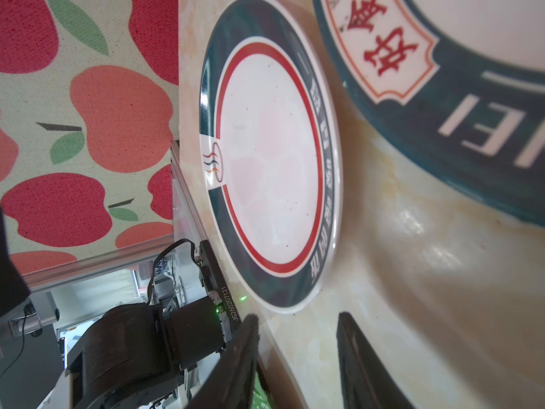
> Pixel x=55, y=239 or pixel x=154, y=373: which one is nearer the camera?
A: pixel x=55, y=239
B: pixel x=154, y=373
B
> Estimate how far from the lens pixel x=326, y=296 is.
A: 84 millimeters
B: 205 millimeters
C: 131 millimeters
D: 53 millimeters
C
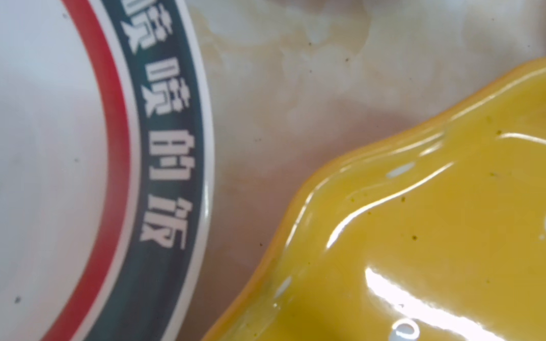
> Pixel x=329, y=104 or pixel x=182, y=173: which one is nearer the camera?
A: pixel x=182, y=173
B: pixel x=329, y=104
A
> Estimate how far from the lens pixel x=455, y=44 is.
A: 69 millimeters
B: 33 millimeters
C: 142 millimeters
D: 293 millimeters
C
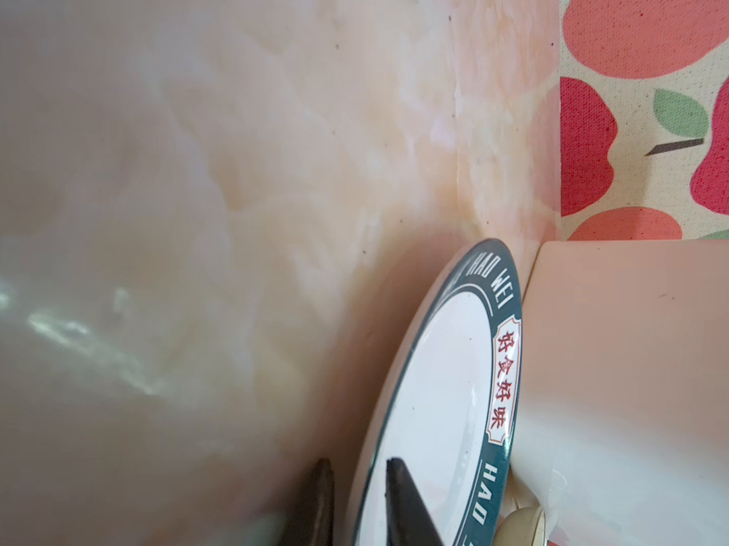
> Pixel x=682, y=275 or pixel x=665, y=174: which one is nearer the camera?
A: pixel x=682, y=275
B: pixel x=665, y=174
A
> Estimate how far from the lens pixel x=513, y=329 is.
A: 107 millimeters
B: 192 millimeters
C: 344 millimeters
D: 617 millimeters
B
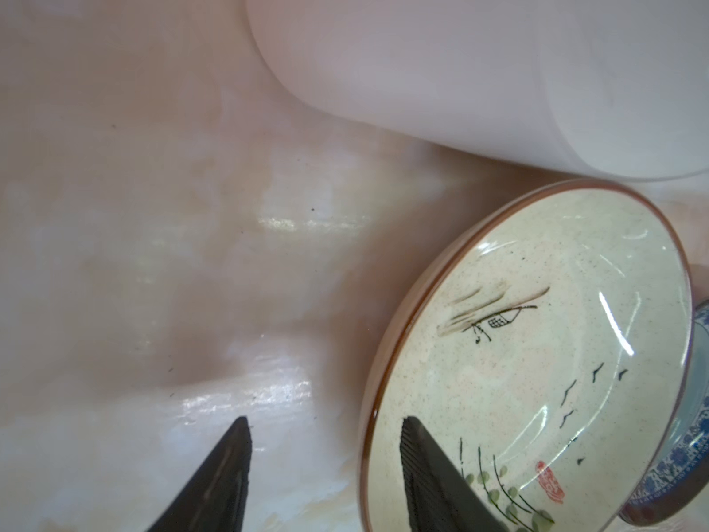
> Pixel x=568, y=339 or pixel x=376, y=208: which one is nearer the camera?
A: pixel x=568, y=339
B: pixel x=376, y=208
B
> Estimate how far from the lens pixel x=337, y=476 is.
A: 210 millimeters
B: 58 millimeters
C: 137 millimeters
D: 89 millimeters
C
